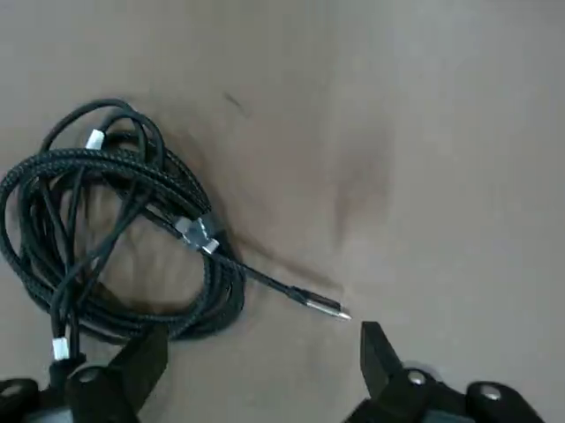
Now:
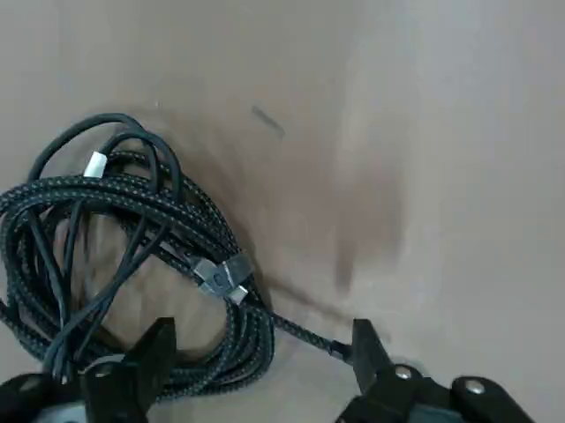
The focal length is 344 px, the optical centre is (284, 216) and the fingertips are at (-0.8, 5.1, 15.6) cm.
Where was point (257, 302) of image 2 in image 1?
[228, 253]
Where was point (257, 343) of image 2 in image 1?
[230, 291]
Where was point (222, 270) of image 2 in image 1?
[198, 226]
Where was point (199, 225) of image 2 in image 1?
[179, 188]
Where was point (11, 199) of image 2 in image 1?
[26, 167]
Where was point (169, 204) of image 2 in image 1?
[153, 170]
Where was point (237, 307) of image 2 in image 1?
[212, 258]
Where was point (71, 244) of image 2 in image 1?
[74, 206]
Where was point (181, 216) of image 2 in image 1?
[164, 180]
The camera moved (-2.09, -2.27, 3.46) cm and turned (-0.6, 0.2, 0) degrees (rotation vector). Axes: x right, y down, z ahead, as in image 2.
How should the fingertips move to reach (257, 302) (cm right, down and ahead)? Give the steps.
Same point in image 1: (228, 253)
Lens distortion: small
With the camera's turn undone = (228, 253) rotated by (0.6, -0.2, 0) degrees = (227, 249)
Parallax in y = 249 − 302 = -53 px
Pixels from centre = 249 − 216 = 33 px
Depth = (focal length × move down − pixels from centre × move ahead) ÷ parallax = (344 × (-2.27) − 33 × 3.46) ÷ (-53) = (-780.88 − 114.18) ÷ (-53) = -895.06 ÷ (-53) = 16.9 cm
Right of the camera = (x − centre x) × depth ÷ focal length = (257 − 284) × 16.9 ÷ 344 = -1.3 cm
Down from the camera = (y − centre y) × depth ÷ focal length = (302 − 216) × 16.9 ÷ 344 = 4.2 cm
Offset = (right, down, depth) − fingertips = (-1.3, 4.2, 16.9) − (-0.8, 5.1, 15.6) = (-0.5, -0.9, 1.3) cm
If I closed now, would that point be between the fingertips? maybe
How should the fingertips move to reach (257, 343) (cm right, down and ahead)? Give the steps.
Same point in image 1: (230, 291)
Lens distortion: small
With the camera's turn undone = (230, 291) rotated by (0.6, -0.2, 0) degrees = (229, 287)
Parallax in y = 287 − 343 = -56 px
Pixels from centre = 287 − 216 = 71 px
Depth = (focal length × move down − pixels from centre × move ahead) ÷ parallax = (344 × (-2.27) − 71 × 3.46) ÷ (-56) = (-780.88 − 245.66) ÷ (-56) = -1026.54 ÷ (-56) = 18.3 cm
Right of the camera = (x − centre x) × depth ÷ focal length = (257 − 284) × 18.3 ÷ 344 = -1.4 cm
Down from the camera = (y − centre y) × depth ÷ focal length = (343 − 216) × 18.3 ÷ 344 = 6.8 cm
Offset = (right, down, depth) − fingertips = (-1.4, 6.8, 18.3) − (-0.8, 5.1, 15.6) = (-0.6, 1.7, 2.7) cm
If I closed now, would that point be between the fingertips? no
